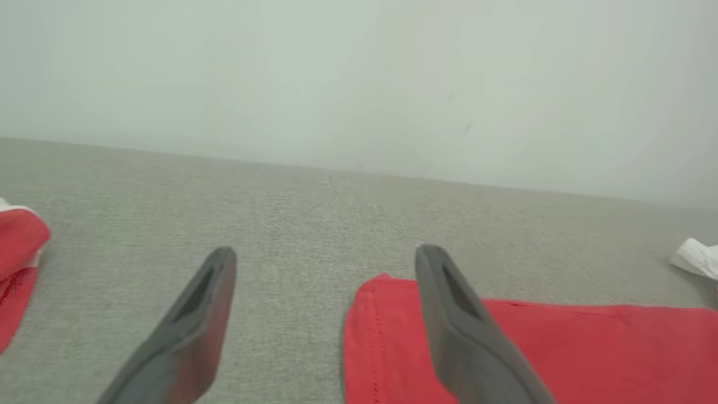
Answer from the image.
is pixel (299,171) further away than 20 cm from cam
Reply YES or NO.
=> YES
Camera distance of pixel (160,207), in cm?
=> I'd say 27.2 cm.
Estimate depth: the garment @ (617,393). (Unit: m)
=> Estimated at 0.215 m.
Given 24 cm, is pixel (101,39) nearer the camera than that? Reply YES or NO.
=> NO
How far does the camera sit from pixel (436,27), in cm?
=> It's about 49.4 cm away.
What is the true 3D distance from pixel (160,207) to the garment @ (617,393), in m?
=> Best guess: 0.272 m.
